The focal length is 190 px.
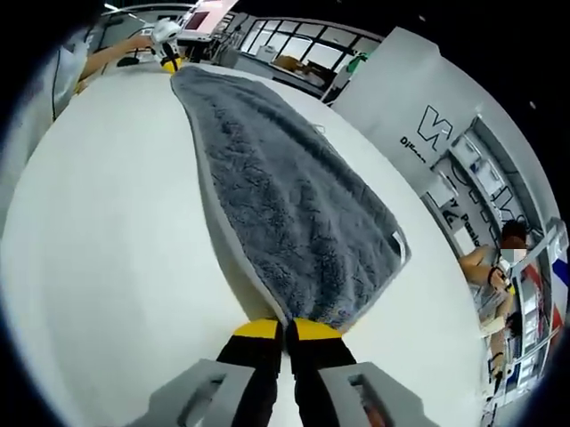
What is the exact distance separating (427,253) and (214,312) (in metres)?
0.472

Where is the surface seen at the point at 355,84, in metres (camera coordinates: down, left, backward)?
(-2.177, -1.055, -2.099)

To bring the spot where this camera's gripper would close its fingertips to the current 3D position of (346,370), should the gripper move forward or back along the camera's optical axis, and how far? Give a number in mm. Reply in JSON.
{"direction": "back", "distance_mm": 75}

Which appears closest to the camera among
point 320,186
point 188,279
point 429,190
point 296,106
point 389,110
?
point 188,279

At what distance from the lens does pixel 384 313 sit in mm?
178

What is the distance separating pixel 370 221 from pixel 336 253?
13.3cm

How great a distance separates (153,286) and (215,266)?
0.048 meters

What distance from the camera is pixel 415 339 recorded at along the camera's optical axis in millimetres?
176

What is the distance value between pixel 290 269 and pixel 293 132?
0.846 ft

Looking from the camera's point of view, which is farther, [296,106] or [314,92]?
[314,92]

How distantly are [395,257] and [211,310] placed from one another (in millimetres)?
252

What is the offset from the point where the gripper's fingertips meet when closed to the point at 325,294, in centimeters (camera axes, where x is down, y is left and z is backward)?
(-0.1, -2.0, -1.5)

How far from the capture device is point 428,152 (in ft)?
6.222

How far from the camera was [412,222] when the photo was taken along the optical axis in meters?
0.414

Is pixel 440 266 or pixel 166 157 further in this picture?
pixel 440 266

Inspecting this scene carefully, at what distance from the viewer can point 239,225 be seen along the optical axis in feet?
0.507

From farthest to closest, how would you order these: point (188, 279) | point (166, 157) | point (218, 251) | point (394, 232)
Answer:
point (394, 232) → point (166, 157) → point (218, 251) → point (188, 279)

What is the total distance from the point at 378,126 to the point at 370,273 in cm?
279.8

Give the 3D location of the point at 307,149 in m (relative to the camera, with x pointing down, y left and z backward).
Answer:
(-0.131, -0.036, -0.295)

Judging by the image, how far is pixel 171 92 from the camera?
25.4 cm

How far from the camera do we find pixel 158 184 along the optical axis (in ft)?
0.454

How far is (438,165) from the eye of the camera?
1.822 metres

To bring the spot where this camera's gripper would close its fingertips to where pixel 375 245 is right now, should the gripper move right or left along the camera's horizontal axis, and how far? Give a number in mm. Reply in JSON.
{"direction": "right", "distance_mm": 109}

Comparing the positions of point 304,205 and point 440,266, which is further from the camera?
point 440,266

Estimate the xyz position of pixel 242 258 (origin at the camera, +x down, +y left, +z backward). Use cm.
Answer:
(2.4, 3.3, -13.9)

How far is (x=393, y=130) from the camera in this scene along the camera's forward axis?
2.098 metres

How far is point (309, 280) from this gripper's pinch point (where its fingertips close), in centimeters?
2.3
